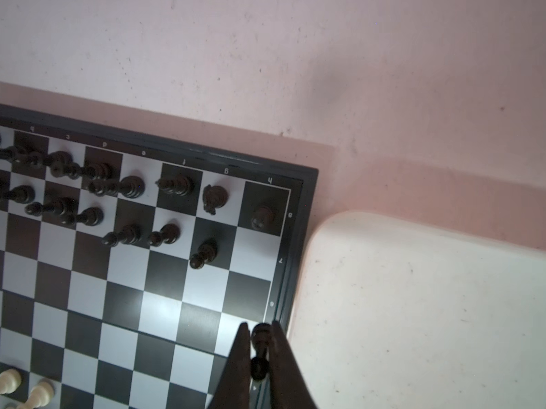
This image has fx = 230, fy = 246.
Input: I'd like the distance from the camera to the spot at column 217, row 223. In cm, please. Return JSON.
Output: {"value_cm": 14}
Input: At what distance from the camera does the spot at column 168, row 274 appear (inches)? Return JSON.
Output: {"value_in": 6}
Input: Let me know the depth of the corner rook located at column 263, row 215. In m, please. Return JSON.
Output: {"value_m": 0.14}
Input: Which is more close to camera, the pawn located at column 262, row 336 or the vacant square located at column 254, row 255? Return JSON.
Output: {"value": "pawn"}
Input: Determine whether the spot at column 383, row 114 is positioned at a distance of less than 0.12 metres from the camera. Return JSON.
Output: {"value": false}
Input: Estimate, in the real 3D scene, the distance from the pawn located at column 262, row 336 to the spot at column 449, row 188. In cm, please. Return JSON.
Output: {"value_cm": 14}
